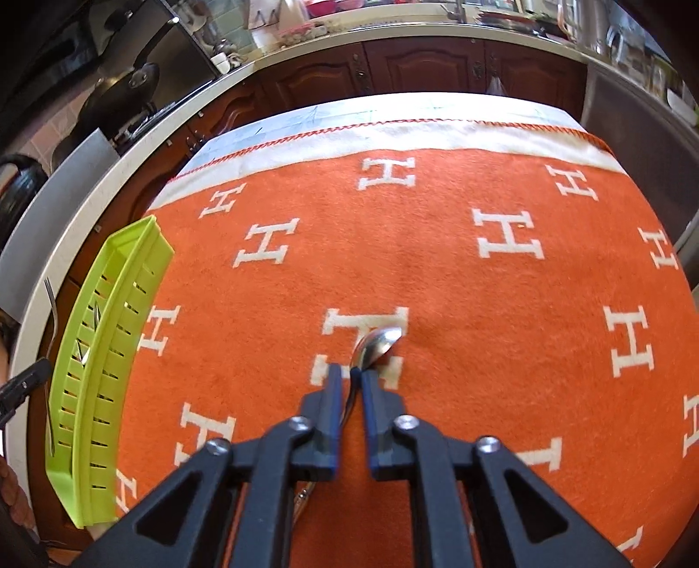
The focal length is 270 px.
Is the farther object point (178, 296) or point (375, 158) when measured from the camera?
point (375, 158)

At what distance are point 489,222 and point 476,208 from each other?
0.015m

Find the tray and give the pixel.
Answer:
(109, 332)

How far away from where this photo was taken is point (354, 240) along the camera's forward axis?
174 mm

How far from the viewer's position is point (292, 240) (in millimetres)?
188

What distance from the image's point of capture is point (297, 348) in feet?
0.477

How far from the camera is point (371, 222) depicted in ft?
0.586

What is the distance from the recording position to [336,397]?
0.093 meters

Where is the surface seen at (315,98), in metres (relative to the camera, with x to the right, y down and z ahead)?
(-0.116, -0.669, 0.695)

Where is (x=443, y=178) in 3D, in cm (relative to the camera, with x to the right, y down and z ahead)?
(7.4, -9.8, 18.7)

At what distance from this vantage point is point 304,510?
3.95 inches

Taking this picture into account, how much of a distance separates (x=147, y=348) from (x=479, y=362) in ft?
0.788

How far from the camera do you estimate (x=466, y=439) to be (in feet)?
0.336

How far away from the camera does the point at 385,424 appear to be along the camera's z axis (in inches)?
3.07

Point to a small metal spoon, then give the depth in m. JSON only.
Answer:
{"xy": [378, 345], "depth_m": 0.128}

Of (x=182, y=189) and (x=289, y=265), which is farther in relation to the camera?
(x=182, y=189)

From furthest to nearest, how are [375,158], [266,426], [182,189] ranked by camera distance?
[182,189], [375,158], [266,426]

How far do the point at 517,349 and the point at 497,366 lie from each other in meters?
0.015

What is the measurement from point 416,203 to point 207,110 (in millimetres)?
626
